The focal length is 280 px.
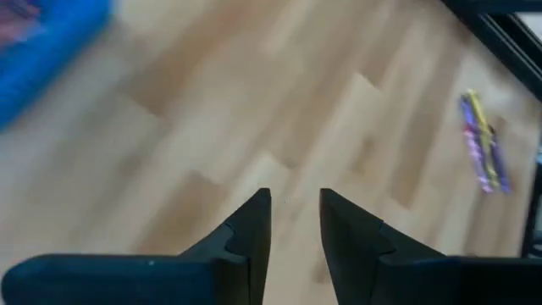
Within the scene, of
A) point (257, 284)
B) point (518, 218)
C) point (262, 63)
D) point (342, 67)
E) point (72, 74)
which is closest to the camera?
point (257, 284)

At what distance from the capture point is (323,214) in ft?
0.308

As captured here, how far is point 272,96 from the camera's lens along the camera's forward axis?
265 mm

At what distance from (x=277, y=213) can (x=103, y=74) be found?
7.17 inches

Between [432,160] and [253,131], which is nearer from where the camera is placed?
[253,131]

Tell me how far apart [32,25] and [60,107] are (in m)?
0.058

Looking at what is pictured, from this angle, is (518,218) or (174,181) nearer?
(174,181)

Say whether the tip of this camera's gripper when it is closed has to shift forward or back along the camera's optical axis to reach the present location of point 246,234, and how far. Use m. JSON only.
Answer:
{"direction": "back", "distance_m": 0.042}

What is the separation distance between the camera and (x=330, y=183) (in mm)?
272

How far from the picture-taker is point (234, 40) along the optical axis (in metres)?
0.261

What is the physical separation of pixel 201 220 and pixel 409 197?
22.8 cm

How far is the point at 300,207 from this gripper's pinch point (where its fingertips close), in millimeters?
150

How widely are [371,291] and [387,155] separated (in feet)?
0.875

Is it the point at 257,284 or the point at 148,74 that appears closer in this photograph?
the point at 257,284

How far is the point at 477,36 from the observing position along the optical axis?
1.344ft

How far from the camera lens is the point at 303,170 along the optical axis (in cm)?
26.4

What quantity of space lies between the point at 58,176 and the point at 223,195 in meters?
0.118

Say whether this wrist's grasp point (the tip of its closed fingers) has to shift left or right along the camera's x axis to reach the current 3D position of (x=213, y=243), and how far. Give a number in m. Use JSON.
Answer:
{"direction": "left", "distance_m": 0.024}

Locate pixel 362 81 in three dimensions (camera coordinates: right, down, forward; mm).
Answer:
(102, -83, 312)

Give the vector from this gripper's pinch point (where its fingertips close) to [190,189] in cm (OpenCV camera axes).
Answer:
(-7.6, 0.9, 11.3)

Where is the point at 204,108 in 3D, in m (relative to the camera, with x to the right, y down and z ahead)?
(-0.059, -0.040, 0.239)

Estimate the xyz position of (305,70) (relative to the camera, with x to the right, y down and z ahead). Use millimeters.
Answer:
(34, -87, 285)

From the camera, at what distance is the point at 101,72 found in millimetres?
213

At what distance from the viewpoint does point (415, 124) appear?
0.330 meters

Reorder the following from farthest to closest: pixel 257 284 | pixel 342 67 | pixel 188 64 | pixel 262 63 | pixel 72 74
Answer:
pixel 342 67, pixel 262 63, pixel 188 64, pixel 72 74, pixel 257 284

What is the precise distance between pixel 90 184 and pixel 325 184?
198 mm

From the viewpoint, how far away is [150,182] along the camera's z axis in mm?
213
